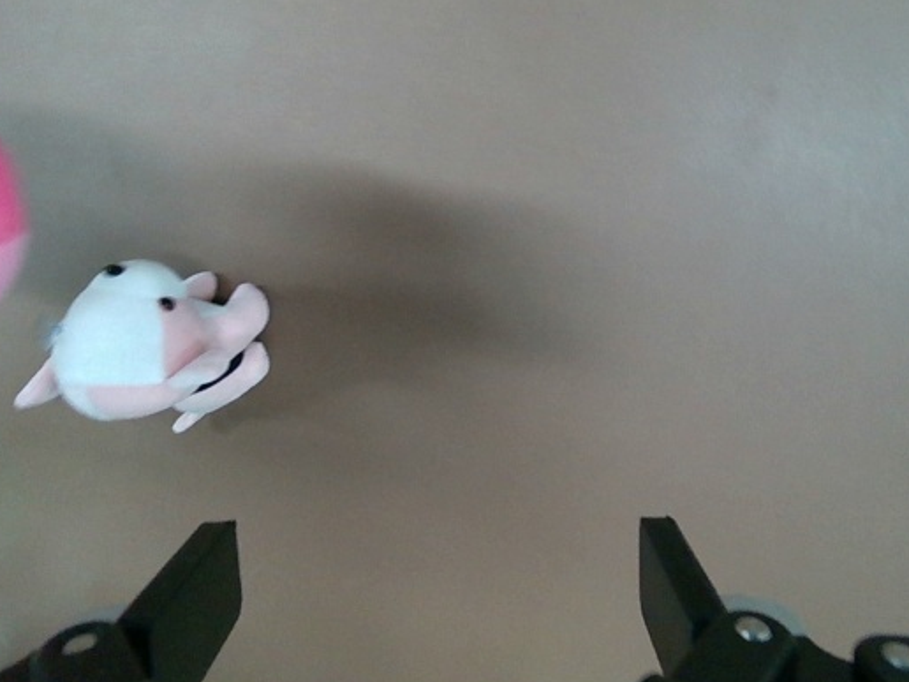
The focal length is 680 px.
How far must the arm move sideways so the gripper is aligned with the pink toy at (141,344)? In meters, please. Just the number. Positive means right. -0.225
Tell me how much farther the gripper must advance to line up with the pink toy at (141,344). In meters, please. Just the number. 0.309
